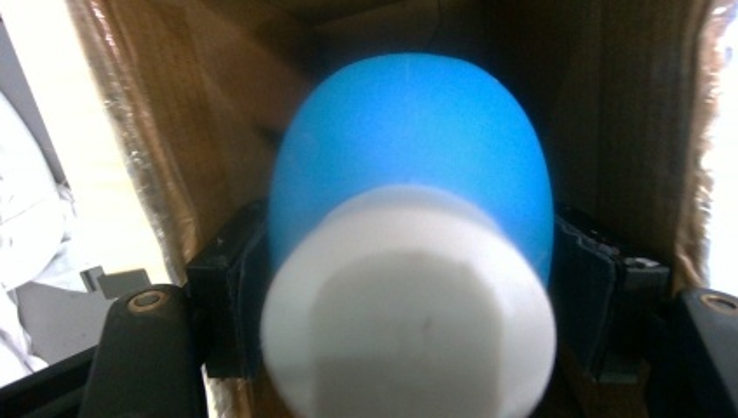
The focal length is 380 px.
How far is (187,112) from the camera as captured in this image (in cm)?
8.2

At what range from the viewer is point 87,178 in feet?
0.90

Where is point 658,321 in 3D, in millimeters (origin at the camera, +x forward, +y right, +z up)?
(61, 47, -18)

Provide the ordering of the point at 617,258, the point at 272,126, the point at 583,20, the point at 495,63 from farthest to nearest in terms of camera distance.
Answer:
the point at 495,63 → the point at 272,126 → the point at 583,20 → the point at 617,258

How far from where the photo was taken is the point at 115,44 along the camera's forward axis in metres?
0.07

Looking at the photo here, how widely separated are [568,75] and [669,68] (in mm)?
41

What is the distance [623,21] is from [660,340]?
6.0 centimetres

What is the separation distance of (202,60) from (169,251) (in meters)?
0.05

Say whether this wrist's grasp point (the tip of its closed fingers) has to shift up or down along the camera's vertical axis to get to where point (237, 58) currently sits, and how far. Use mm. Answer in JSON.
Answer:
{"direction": "up", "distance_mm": 39}

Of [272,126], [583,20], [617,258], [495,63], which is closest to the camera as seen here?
[617,258]

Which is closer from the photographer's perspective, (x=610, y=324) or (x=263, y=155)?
(x=610, y=324)

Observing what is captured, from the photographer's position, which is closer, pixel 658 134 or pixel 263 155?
pixel 658 134

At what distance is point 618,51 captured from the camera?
7.6cm

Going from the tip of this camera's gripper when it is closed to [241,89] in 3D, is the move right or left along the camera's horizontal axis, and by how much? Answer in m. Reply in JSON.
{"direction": "left", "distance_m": 0.042}

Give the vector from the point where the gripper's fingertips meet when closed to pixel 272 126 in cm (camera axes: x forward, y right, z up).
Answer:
(1.6, -3.6, 2.3)

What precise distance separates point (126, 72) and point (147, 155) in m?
0.01

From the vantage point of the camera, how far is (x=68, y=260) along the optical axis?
998 mm

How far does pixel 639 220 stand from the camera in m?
0.07

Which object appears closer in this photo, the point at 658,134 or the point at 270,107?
the point at 658,134

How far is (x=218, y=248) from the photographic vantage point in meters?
0.07

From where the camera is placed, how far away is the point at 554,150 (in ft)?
0.34

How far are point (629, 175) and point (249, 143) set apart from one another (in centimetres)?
9.5

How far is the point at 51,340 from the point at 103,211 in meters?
1.22

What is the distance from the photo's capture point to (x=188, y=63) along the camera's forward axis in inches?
3.34

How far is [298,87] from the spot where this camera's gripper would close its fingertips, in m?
0.08

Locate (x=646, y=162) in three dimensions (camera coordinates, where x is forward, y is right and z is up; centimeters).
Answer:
(7.0, 5.2, 0.9)

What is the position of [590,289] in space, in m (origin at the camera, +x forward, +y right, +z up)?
(0.070, 0.041, -0.015)
